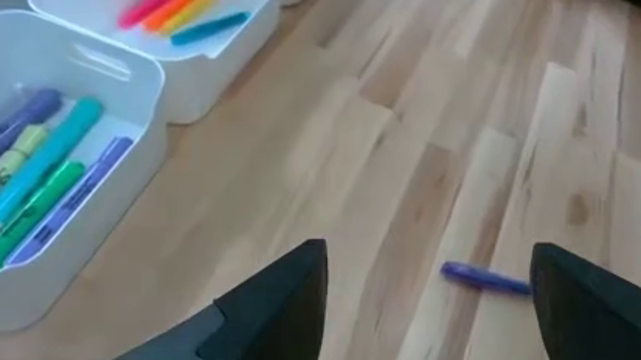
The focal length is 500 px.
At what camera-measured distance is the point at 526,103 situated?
1.665 ft

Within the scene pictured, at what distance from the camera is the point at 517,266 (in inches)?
15.55

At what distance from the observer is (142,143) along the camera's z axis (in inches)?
14.77

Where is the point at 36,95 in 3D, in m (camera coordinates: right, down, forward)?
(-0.224, -0.068, 0.435)

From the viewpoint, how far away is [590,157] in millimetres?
470

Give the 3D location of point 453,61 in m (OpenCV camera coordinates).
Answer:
(0.146, -0.130, 0.534)

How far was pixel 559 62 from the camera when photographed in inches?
21.68

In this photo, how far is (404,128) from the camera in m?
0.472

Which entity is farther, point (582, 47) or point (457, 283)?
point (582, 47)

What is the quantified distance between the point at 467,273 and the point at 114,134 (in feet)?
0.995

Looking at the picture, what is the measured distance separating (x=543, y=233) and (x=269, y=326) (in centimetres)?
40.0

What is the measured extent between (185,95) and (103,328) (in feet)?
0.597

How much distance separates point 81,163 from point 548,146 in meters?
0.409

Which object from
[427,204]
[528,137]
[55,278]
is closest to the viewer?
[55,278]

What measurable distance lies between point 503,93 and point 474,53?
0.064 m

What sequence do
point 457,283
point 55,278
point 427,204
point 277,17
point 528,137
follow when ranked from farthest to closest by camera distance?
point 277,17 > point 528,137 > point 427,204 > point 457,283 > point 55,278

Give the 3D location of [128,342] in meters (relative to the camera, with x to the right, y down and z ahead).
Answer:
(-0.122, 0.105, 0.344)

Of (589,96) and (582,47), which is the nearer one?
(589,96)

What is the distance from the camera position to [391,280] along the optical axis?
38.1cm

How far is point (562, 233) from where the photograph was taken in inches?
16.39

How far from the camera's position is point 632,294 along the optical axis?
2.95 inches

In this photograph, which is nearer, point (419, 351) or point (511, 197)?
point (419, 351)

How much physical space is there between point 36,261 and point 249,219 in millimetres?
141
